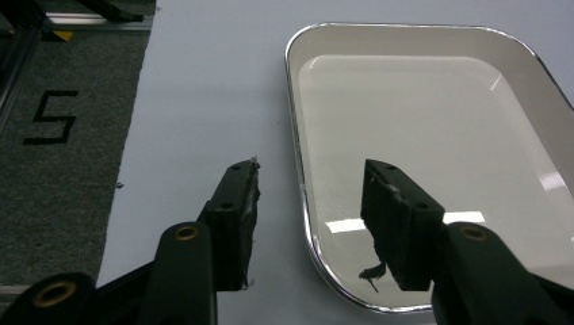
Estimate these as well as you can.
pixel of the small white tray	[433, 122]
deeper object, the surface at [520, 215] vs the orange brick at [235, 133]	Not in this picture
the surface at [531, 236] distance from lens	15.0 cm
